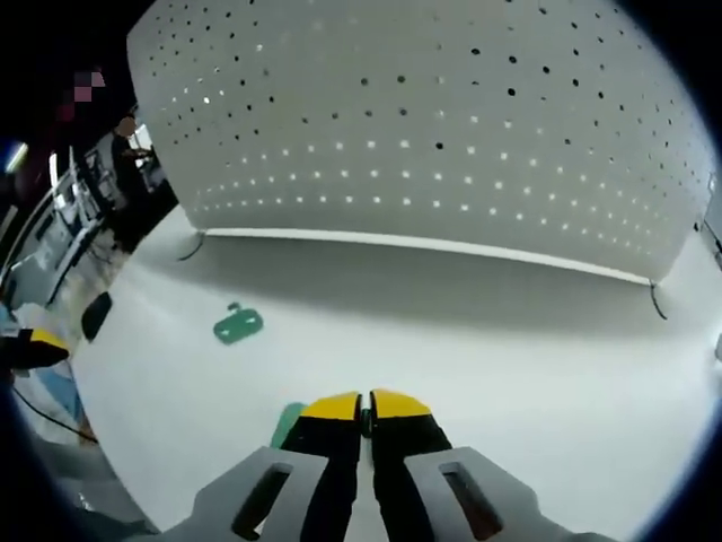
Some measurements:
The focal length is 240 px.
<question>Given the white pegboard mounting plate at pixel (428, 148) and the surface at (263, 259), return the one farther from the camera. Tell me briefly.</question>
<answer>The surface at (263, 259), by depth.</answer>
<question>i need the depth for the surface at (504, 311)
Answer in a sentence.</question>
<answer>The surface at (504, 311) sits about 17.1 centimeters away.</answer>
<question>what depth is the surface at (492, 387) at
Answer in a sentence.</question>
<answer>The depth is 13.4 centimeters.</answer>
